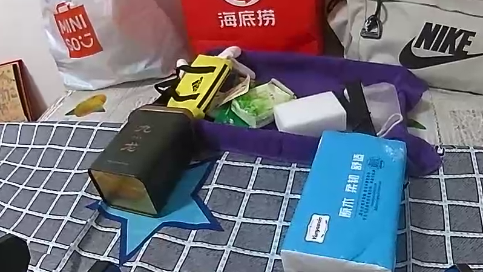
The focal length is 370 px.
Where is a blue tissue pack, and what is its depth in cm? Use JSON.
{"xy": [339, 242], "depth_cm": 27.8}
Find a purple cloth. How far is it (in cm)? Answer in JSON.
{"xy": [309, 74], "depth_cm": 57.7}
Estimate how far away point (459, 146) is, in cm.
41.7
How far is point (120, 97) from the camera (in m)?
0.597
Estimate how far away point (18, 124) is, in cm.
51.9
